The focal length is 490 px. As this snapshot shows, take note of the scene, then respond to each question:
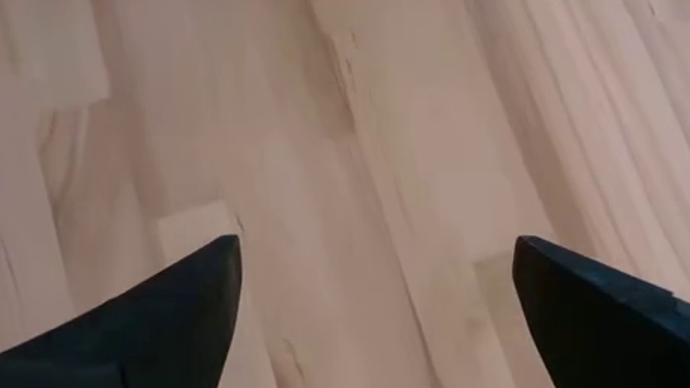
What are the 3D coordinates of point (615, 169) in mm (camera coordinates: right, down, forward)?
(199, -18, 360)

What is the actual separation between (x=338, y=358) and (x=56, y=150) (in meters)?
0.20

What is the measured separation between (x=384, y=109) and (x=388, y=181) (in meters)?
0.05

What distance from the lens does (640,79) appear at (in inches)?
15.05

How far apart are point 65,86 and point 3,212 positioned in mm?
79

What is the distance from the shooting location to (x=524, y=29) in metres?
0.37

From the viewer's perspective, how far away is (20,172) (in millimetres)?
272

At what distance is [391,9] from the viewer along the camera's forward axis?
344 mm

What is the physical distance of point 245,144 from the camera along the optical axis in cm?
30.3

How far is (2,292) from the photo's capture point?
26.0cm

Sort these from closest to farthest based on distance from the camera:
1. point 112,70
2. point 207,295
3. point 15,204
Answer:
1. point 207,295
2. point 15,204
3. point 112,70

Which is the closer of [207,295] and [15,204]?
[207,295]

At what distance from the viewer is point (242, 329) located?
11.12 inches

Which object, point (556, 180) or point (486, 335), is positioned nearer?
point (486, 335)

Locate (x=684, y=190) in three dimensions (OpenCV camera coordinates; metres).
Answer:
(0.258, -0.002, 0.371)

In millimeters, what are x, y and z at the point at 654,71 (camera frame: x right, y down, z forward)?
(248, -98, 387)

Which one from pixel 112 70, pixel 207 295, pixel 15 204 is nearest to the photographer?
pixel 207 295

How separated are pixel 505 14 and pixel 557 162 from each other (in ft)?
0.39

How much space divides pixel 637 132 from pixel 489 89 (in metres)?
0.12

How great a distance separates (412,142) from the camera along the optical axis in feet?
1.08

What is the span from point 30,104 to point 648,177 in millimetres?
421

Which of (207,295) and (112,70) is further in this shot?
(112,70)

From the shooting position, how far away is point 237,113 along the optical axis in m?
0.30
